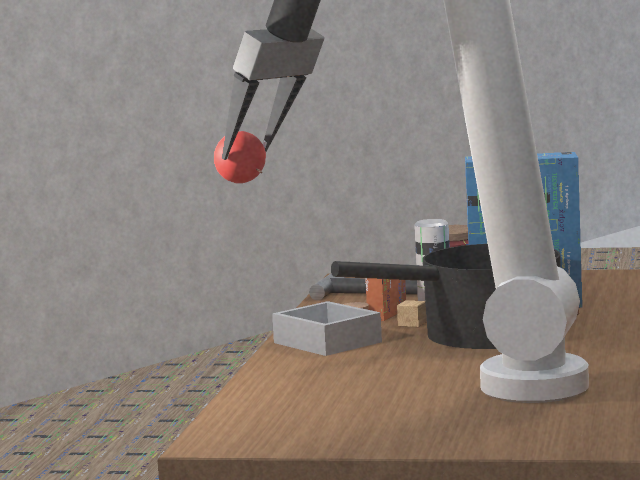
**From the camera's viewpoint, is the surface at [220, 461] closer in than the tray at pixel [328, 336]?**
yes

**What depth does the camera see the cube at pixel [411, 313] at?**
approx. 2.80 m

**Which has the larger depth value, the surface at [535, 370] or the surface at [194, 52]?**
the surface at [194, 52]

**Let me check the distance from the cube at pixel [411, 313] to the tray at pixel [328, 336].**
approx. 0.19 m

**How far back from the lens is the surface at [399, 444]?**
approx. 2.21 m

